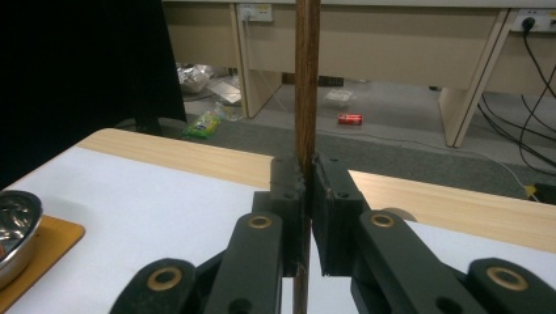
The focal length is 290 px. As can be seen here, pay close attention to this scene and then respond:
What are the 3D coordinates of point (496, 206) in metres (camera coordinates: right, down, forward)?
(0.272, 0.060, 0.351)

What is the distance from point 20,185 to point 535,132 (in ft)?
7.204

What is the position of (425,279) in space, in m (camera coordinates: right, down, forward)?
(0.026, 0.021, 0.049)

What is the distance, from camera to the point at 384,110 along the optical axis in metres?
1.897

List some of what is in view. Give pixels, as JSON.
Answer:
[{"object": "thin dark wooden chopstick", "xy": [308, 79]}]

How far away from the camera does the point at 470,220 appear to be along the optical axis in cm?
33.6

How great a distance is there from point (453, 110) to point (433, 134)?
16.3 cm

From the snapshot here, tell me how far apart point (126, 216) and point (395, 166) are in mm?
1329

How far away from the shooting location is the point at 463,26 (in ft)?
3.933

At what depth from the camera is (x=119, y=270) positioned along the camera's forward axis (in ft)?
0.931

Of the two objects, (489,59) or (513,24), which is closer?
(513,24)

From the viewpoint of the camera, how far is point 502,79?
49.98 inches

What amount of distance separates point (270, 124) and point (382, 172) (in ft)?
2.408

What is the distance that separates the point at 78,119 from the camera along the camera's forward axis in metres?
1.179

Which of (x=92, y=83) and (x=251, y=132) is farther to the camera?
(x=251, y=132)

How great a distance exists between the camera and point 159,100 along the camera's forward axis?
1495 mm

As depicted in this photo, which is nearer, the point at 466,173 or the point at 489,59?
the point at 489,59

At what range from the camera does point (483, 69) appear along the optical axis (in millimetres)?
1268
